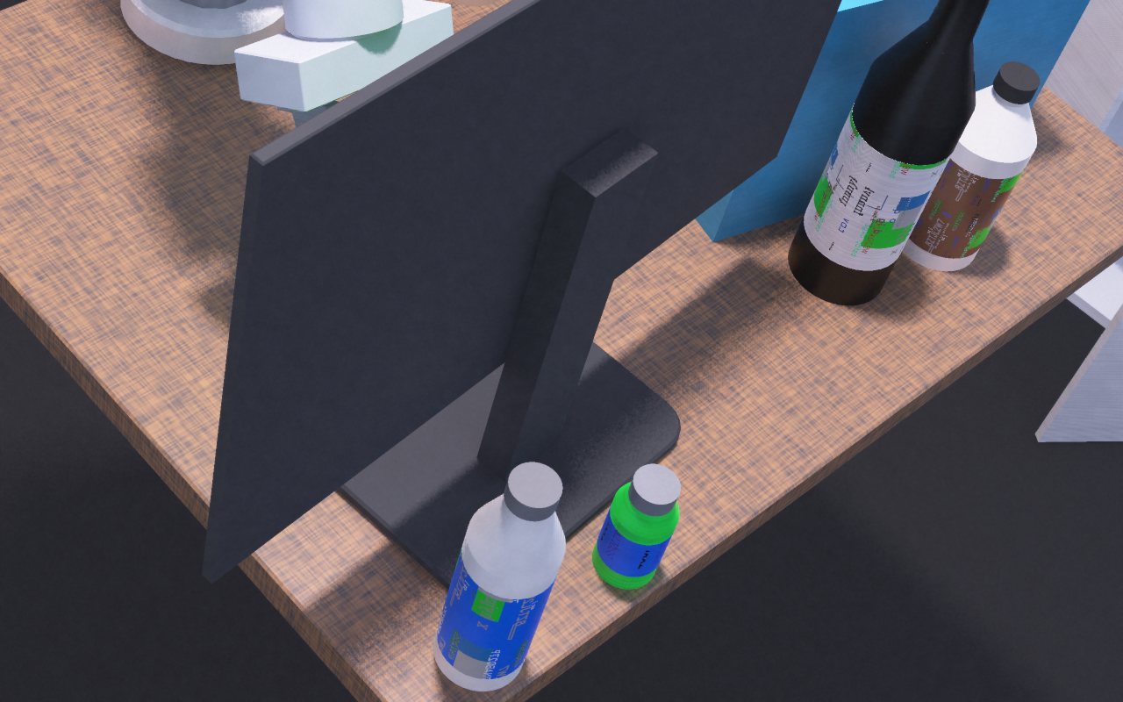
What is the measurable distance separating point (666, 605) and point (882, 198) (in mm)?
1057

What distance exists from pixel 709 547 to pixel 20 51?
624 mm

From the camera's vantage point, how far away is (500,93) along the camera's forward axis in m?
0.905

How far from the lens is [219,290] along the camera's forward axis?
1285 mm

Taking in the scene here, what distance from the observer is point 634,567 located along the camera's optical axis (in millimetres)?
1180

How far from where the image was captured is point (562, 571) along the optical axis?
1.199m

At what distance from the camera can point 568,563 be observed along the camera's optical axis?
1204 mm

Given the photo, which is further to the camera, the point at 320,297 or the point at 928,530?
the point at 928,530

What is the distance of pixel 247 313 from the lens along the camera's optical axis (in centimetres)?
84.6

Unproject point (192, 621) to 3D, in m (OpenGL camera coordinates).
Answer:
(-0.417, -0.306, -2.133)

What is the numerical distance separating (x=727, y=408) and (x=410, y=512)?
0.251 m

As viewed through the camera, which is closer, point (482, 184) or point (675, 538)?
point (482, 184)

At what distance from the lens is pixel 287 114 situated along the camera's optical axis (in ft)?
4.601

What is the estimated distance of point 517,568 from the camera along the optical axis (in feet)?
3.394

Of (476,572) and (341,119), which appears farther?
(476,572)

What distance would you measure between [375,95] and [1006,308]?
2.469 ft

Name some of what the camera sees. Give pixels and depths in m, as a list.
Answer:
- monitor (482, 262): 1.025 m

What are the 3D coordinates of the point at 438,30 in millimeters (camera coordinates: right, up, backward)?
(-78, 202, -1188)
